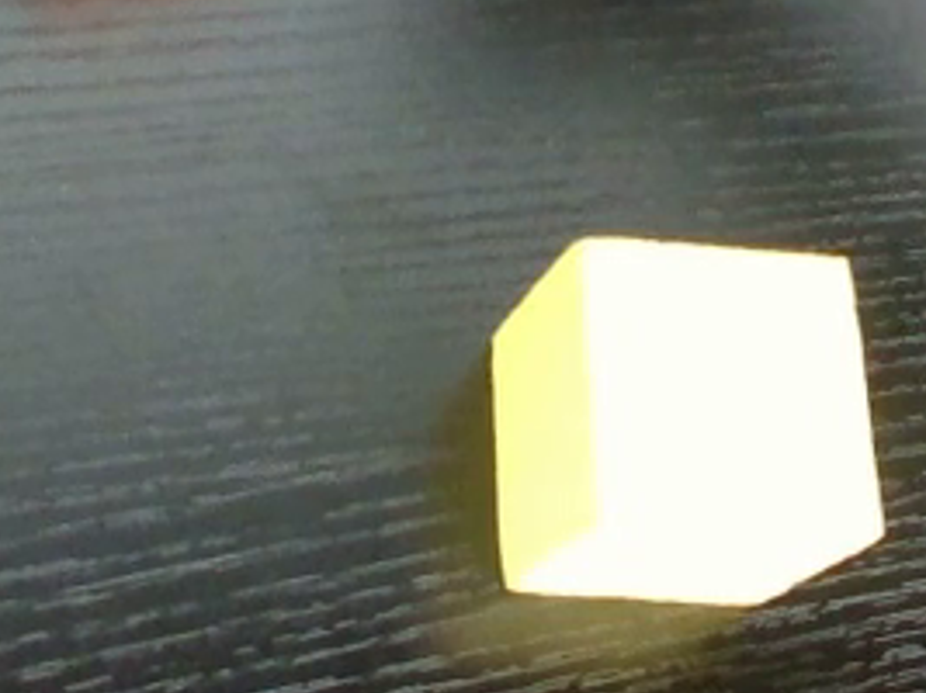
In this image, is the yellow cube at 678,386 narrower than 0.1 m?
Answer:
Yes
